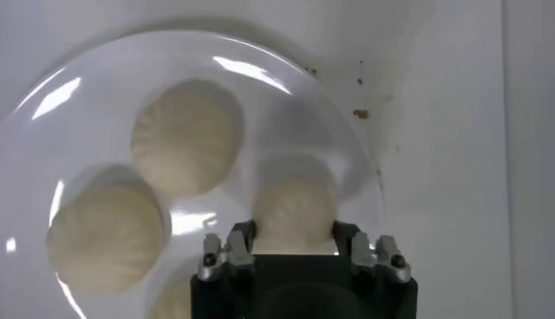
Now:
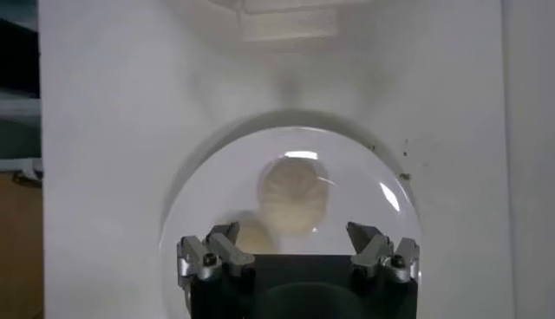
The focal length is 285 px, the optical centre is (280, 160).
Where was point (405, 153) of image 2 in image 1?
[360, 81]
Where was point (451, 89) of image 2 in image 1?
out of view
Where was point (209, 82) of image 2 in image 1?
out of view
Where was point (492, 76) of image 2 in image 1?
out of view
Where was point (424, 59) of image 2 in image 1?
out of view
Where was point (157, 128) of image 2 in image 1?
out of view
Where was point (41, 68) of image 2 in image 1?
out of view
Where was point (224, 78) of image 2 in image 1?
out of view
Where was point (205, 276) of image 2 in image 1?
on the gripper
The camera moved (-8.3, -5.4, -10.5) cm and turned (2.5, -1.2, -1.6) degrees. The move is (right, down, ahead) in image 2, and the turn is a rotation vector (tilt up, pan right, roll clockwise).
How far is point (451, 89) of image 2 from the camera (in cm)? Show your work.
Same point in image 1: out of view, so can't triangulate
Depth ≈ 37.2 cm
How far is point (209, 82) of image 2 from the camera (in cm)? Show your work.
Same point in image 1: out of view, so can't triangulate
Depth ≈ 34.3 cm
